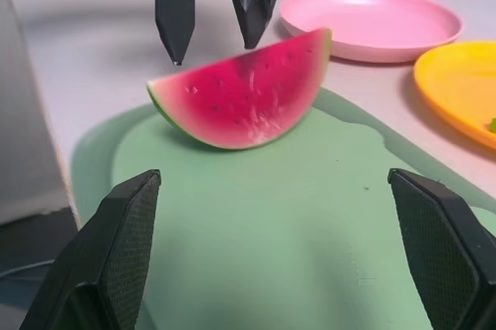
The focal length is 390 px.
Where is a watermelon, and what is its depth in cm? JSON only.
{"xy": [240, 102], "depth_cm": 23.5}
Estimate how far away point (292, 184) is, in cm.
23.1
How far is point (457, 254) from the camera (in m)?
0.086
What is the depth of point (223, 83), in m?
0.226
